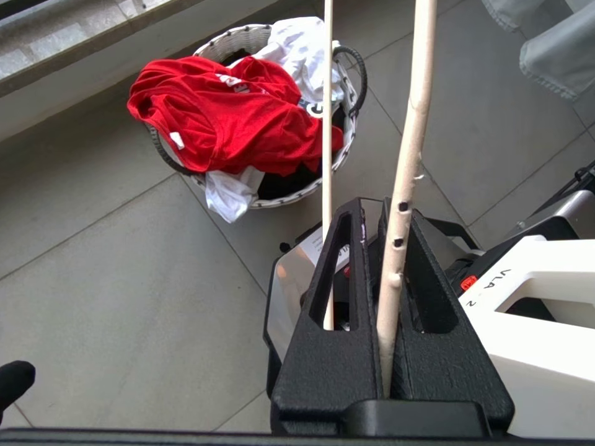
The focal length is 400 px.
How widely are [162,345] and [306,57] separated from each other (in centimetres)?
77.5

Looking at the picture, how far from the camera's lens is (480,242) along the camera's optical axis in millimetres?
1224

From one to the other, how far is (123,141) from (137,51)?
234mm

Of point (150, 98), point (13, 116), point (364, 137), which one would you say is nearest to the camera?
point (150, 98)

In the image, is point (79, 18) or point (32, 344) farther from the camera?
point (32, 344)

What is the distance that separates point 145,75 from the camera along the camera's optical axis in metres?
0.781

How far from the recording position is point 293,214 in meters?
1.130

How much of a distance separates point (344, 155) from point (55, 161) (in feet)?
2.414

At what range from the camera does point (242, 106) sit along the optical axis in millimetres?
738

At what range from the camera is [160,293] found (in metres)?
1.062

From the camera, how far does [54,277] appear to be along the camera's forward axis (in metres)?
1.032

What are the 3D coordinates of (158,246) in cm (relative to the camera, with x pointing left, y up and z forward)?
(35.5, -6.0, 107.4)

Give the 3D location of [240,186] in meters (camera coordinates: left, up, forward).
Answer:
(0.105, 0.068, 0.769)

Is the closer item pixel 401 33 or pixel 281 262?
pixel 281 262

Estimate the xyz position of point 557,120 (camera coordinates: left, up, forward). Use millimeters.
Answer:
(-896, 356, 1313)

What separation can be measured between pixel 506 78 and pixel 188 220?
3.656 feet

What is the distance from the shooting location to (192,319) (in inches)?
42.06

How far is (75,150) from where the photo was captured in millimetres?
1067

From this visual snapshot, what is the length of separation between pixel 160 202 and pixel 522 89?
3.961 feet

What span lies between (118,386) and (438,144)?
111.6 centimetres

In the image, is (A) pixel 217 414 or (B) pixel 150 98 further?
(A) pixel 217 414

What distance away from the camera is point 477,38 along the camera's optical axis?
1290mm

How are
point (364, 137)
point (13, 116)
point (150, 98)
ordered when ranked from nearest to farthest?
point (150, 98) < point (13, 116) < point (364, 137)
